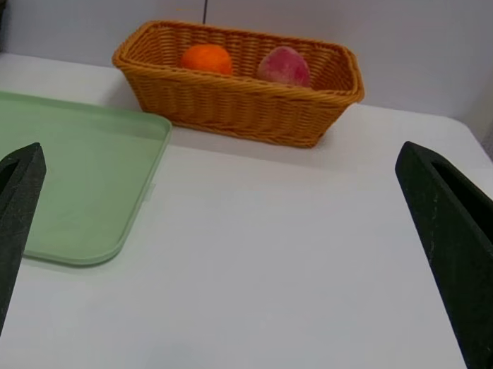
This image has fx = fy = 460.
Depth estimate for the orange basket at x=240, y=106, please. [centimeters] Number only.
53.9

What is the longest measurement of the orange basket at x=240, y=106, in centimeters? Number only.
26.7

